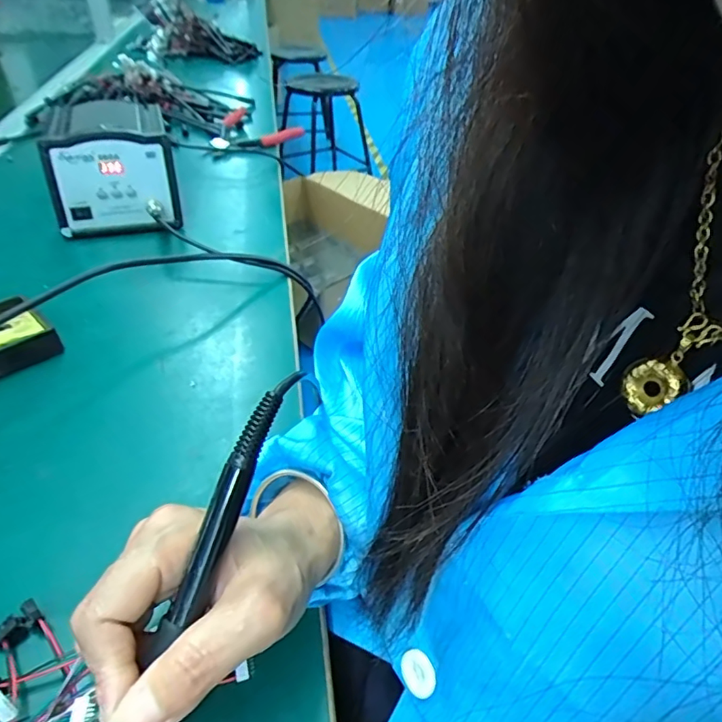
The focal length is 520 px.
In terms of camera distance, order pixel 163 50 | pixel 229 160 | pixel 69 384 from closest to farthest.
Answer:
pixel 69 384 < pixel 229 160 < pixel 163 50

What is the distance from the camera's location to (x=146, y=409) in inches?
15.52

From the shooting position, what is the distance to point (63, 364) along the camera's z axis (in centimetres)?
43.1

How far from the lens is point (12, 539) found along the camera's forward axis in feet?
1.019

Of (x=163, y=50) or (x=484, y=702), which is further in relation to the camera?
(x=163, y=50)

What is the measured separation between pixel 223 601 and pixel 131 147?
1.754 ft

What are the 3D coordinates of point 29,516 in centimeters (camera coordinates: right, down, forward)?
(-20.5, 9.7, 32.2)

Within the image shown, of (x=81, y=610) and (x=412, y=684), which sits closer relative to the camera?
(x=81, y=610)

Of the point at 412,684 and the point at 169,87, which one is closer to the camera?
the point at 412,684

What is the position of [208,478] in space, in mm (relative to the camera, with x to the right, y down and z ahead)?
(-103, 79, 348)

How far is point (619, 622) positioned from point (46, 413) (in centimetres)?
39.6

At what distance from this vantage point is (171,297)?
0.519m

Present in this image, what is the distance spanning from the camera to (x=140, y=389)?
0.415 meters

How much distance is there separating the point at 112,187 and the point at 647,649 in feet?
2.080

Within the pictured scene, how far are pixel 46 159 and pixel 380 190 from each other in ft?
7.505

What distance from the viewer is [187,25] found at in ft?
5.059

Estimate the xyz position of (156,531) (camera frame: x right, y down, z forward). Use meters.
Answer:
(-0.081, 0.068, 0.206)

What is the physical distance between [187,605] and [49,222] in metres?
0.604

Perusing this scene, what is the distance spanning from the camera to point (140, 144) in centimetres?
57.1

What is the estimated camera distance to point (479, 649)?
19.5cm

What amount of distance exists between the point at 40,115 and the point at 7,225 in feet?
1.416

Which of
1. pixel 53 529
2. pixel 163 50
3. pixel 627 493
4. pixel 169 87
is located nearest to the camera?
pixel 627 493

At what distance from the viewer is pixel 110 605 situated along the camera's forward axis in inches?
7.46
